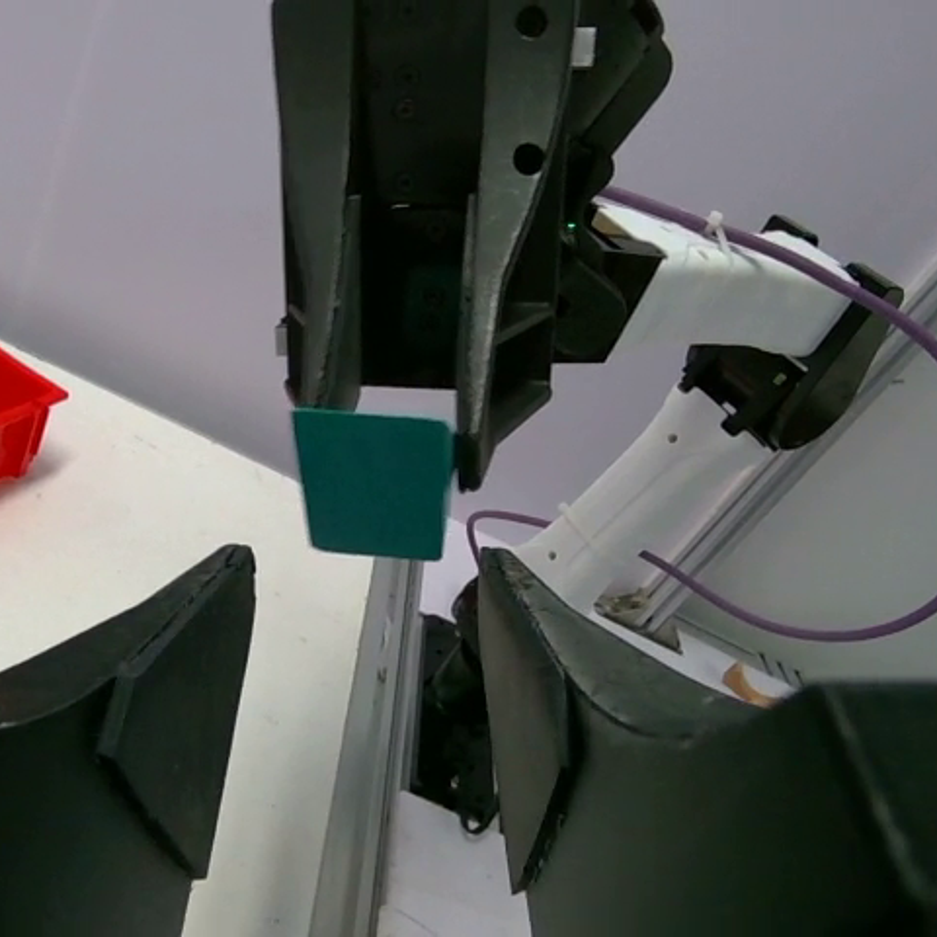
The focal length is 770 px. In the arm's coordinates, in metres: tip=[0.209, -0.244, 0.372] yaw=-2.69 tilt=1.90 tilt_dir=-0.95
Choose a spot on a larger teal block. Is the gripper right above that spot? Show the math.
Larger teal block: at (375, 473)
Where the gripper would land: below the image
Error right in the image ≈ -0.008 m
Error up in the image ≈ -0.007 m, ignoring height (the point only appears above the landing spot because of the viewpoint)
Image right, in the arm's axes = (cos(yaw), sin(yaw)) = (cos(-2.69), sin(-2.69)) = (-0.900, -0.436)
Image up, in the arm's axes = (-sin(yaw), cos(yaw)) = (0.436, -0.900)
Move = error right × image right + error up × image up = -0.008 × (-0.900, -0.436) + (-0.007) × (0.436, -0.900) = (0.004, 0.010) m
Goal = tip + move = (0.209, -0.244) + (0.004, 0.010) = (0.213, -0.234) m
Length of the move = √(0.004² + 0.010²) = 0.011 m
Lined up (within 0.02 m)? 0.011 < 0.02, so yes
